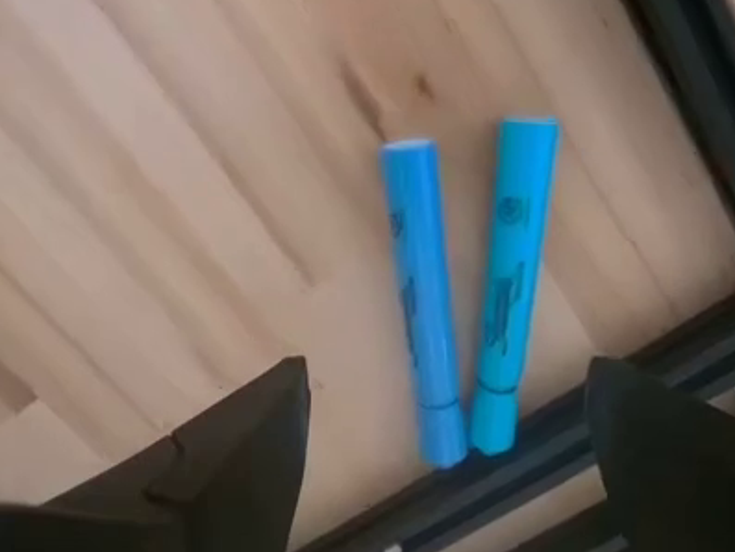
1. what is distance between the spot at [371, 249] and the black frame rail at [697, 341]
about 4.8 inches
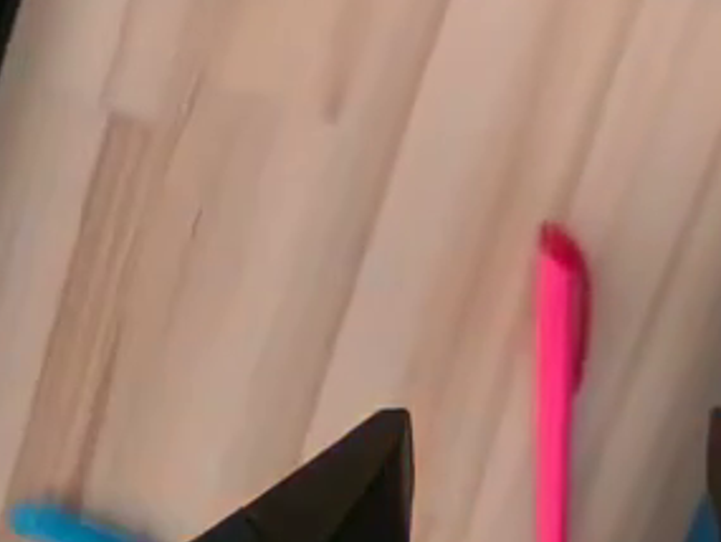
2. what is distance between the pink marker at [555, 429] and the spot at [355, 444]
about 6.8 inches
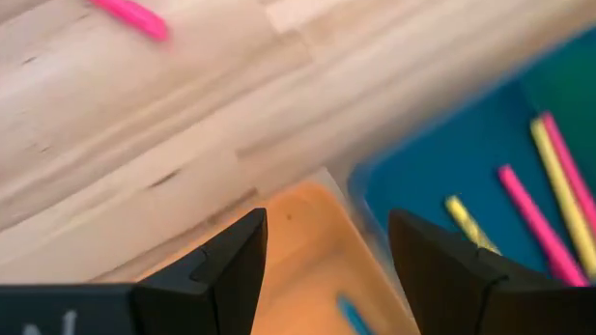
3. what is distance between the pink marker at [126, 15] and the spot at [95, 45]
about 1.1 inches
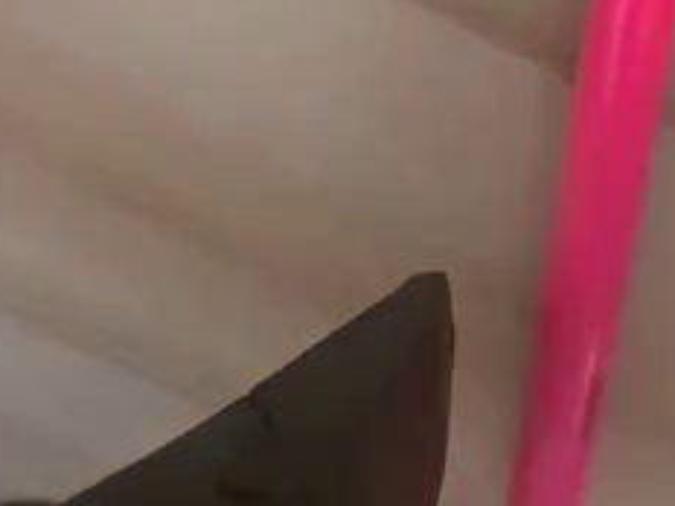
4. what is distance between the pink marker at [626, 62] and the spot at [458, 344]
about 1.6 inches
